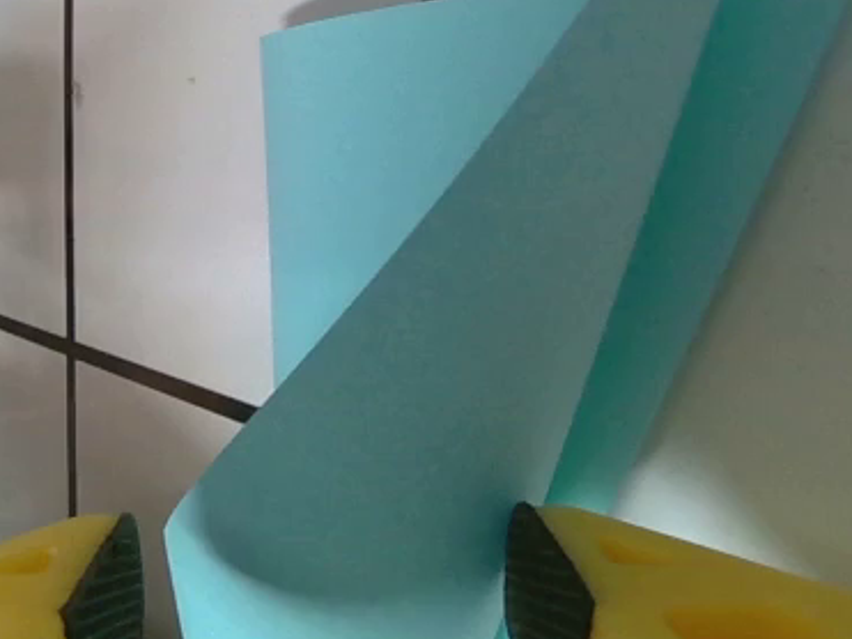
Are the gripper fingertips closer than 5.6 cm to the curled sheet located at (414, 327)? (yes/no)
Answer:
yes
